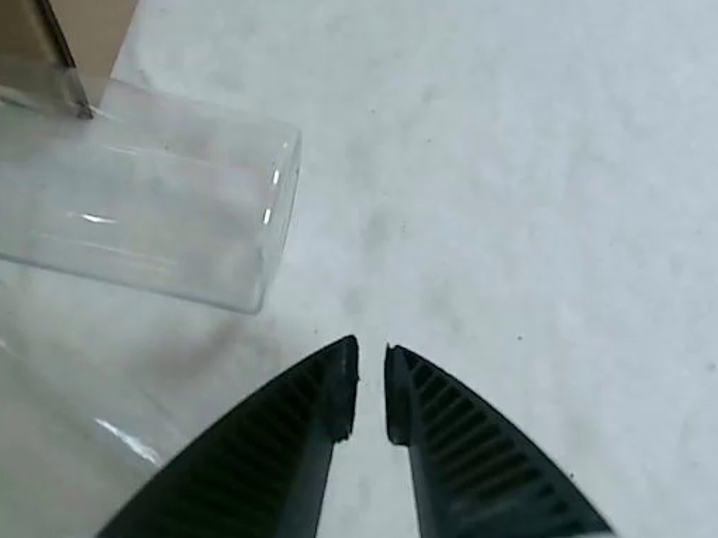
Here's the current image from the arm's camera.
The spot at column 601, row 386 nearer to the lens than the spot at column 600, row 89? (Y/N) Y
Estimate the camera's range to the spot at column 370, row 231. [m] Digits only. 0.195
Where along the depth axis is the spot at column 470, row 300, counting from the camera in m? Digits only. 0.193
